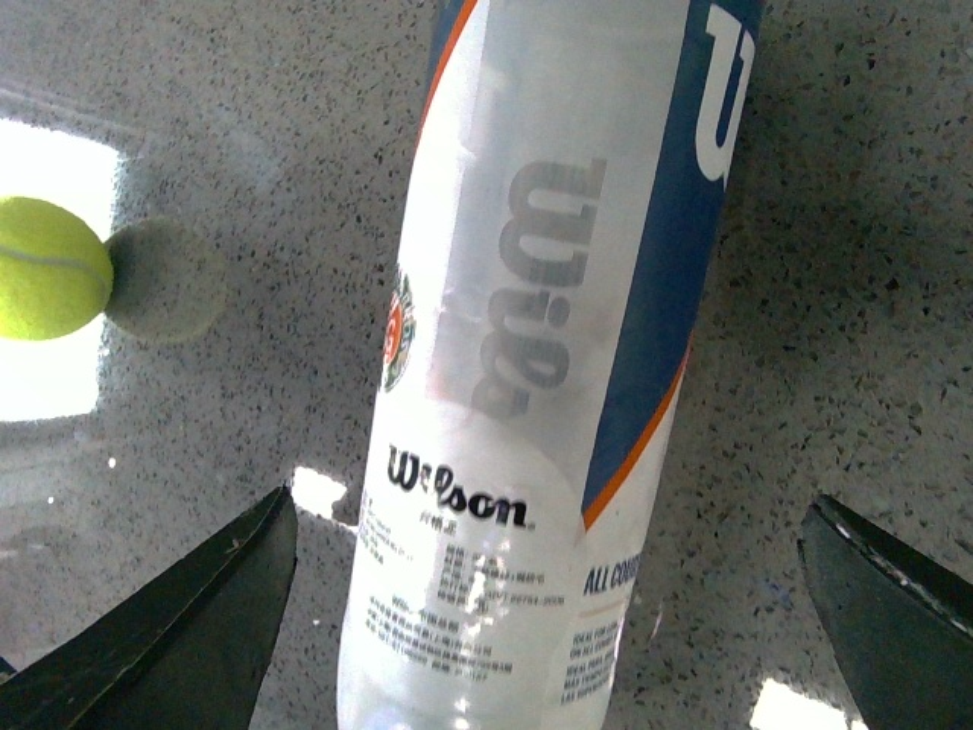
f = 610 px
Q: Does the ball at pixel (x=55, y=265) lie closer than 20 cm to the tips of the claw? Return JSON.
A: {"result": false}
